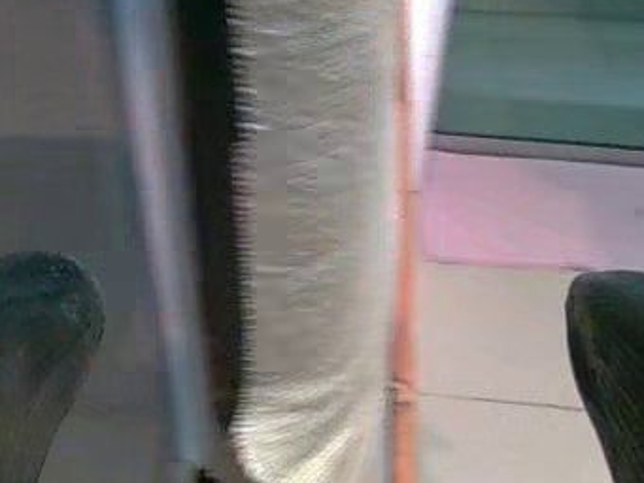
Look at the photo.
Euclidean distance point (121,97) to point (208,300) (centimeters) = 5
point (155,17) z-depth (centimeters) = 12
depth to point (263,108) (centimeters) = 13
